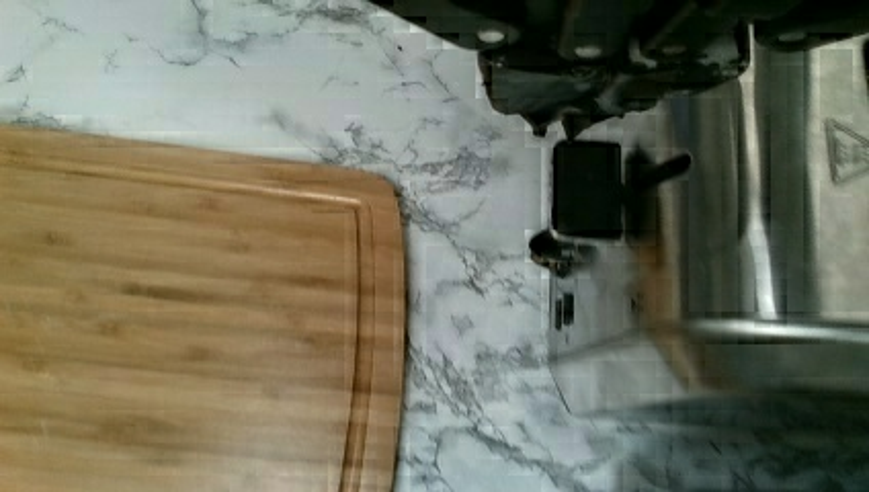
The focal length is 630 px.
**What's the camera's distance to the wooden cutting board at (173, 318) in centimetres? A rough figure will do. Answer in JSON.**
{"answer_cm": 33}

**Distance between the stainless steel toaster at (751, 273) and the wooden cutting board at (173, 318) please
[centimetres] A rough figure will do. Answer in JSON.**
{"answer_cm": 28}

